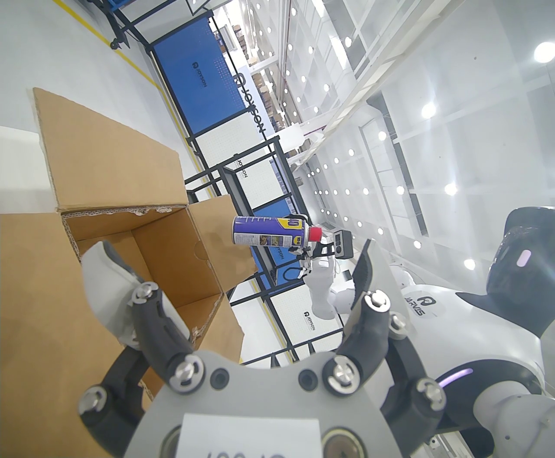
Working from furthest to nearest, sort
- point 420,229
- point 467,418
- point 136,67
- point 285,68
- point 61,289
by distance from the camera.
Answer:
1. point 285,68
2. point 420,229
3. point 136,67
4. point 467,418
5. point 61,289

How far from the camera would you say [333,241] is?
524 mm

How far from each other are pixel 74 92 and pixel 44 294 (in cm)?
184.2

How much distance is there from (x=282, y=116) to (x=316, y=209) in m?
2.90

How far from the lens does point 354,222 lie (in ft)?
21.19

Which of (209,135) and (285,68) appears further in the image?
(285,68)

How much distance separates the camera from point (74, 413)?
13.0 cm

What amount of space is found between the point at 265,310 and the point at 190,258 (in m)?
3.24

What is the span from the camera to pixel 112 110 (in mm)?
1608

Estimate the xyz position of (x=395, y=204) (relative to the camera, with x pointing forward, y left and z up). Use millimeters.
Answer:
(5031, -3205, 701)

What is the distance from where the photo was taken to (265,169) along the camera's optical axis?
3210 mm

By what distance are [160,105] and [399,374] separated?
3381mm

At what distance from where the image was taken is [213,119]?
307.6 centimetres

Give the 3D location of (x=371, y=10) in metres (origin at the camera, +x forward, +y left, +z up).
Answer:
(3.219, -1.828, 3.807)

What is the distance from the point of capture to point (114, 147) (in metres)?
0.26

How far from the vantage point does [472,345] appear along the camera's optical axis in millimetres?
333

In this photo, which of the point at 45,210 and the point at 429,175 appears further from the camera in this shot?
the point at 429,175

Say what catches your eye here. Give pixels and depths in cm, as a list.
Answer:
- can [271, 232]: 46.0 cm
